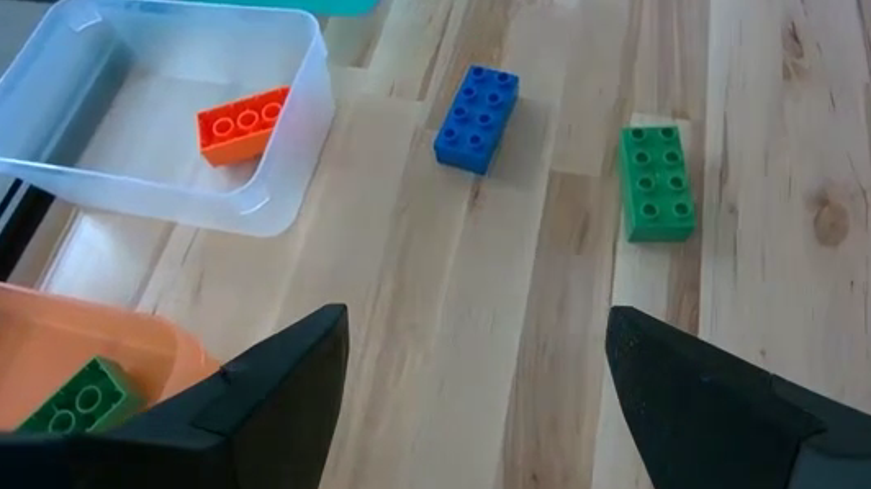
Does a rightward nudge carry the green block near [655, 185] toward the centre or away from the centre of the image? Away from the centre.
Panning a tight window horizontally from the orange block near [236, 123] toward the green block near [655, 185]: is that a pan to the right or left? Right.
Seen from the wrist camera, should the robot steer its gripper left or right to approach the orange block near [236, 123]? Left.
